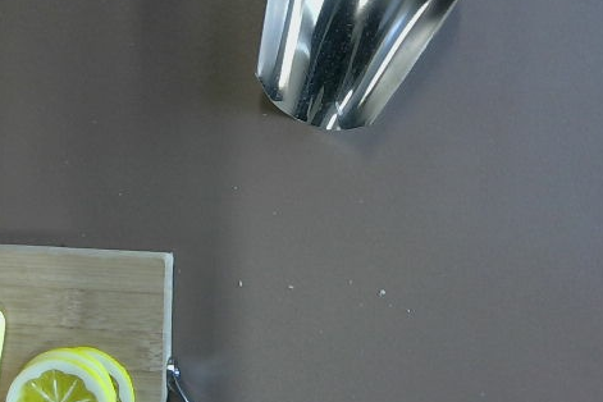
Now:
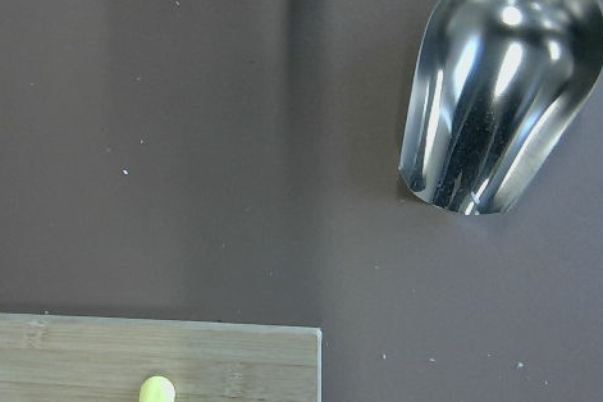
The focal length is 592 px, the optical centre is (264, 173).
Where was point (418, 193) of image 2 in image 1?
[279, 105]
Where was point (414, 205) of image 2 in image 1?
[278, 119]
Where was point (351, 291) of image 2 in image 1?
[207, 213]
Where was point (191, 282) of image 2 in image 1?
[30, 202]
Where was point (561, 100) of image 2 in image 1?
[432, 1]
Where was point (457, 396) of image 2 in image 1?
[316, 325]
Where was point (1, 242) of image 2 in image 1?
out of view
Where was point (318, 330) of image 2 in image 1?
[168, 255]
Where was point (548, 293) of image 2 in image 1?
[415, 217]
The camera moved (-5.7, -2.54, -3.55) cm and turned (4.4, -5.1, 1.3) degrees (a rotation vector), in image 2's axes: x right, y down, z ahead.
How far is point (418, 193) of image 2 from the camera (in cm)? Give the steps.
Same point in image 1: (279, 105)
Lens distortion: small
Without the rotation = (279, 105) rotated by (-4.4, 5.1, -1.3) degrees = (331, 150)
Disparity in x = 331 - 418 = -87 px
Pixels from centre = 331 - 264 = 67 px
Depth = (focal length * move right - pixels from centre * move ahead) / disparity = (592 * (-5.7) - 67 * (-3.55)) / (-87) = (-3374.4 - (-237.85)) / (-87) = -3136.55 / (-87) = 36.1 cm
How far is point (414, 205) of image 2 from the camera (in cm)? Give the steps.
Same point in image 1: (278, 119)
Lens distortion: small
Without the rotation = (278, 119) rotated by (-4.4, 5.1, -1.3) degrees = (330, 164)
Disparity in x = 330 - 414 = -84 px
Pixels from centre = 330 - 264 = 66 px
Depth = (focal length * move right - pixels from centre * move ahead) / disparity = (592 * (-5.7) - 66 * (-3.55)) / (-84) = (-3374.4 - (-234.3)) / (-84) = -3140.1 / (-84) = 37.4 cm
